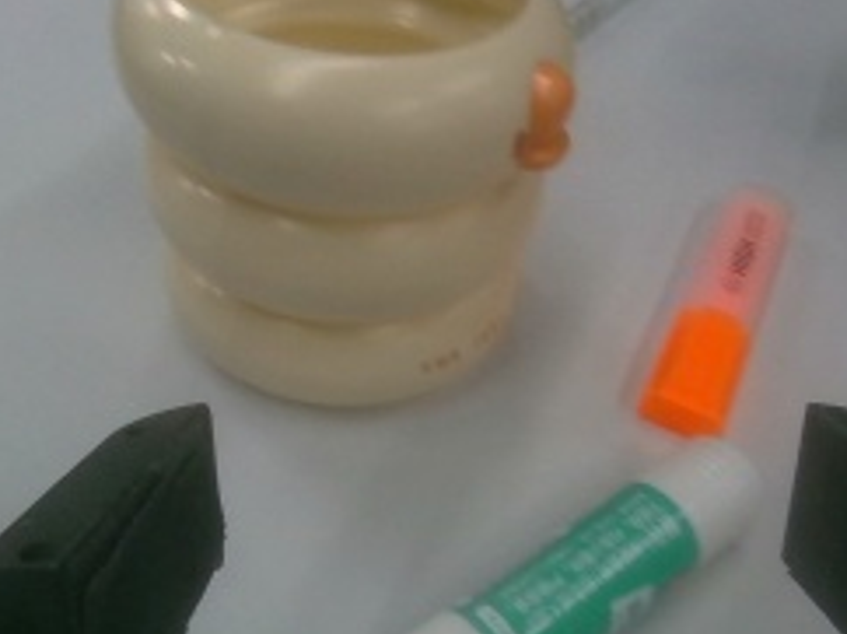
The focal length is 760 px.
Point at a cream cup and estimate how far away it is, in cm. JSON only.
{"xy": [334, 173], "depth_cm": 14.4}
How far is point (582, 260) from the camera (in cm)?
26.3
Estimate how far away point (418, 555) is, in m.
0.189
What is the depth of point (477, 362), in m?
0.229
